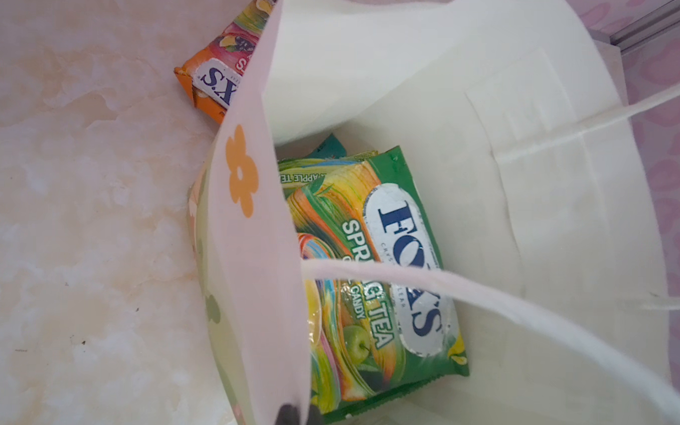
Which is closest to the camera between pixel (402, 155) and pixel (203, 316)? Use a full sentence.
Of pixel (402, 155) and pixel (203, 316), nearest the camera position is pixel (402, 155).

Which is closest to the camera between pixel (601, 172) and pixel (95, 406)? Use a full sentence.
Of pixel (601, 172) and pixel (95, 406), nearest the camera position is pixel (601, 172).

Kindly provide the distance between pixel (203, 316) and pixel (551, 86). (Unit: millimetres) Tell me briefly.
Straight-line distance, pixel (203, 316) to pixel (551, 86): 298 millimetres.

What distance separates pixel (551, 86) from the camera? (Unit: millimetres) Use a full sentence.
Seen from the camera, pixel (551, 86) lies at a depth of 189 millimetres.

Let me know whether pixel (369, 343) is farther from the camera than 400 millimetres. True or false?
False.

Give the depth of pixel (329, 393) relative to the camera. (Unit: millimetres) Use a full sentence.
Pixel (329, 393) appears at a camera distance of 190 millimetres.

